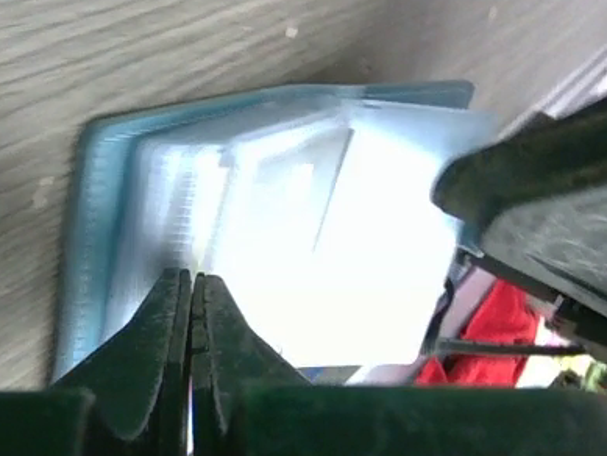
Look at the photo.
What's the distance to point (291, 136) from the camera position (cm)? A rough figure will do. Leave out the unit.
16
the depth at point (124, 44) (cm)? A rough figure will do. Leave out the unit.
12
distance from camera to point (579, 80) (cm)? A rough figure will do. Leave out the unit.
58
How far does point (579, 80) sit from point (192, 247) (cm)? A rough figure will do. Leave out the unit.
51
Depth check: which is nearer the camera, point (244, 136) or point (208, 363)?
point (208, 363)
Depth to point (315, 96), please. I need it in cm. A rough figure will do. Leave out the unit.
18
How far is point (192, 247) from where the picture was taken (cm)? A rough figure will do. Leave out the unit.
14
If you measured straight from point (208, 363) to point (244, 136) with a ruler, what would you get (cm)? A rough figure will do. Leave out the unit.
6
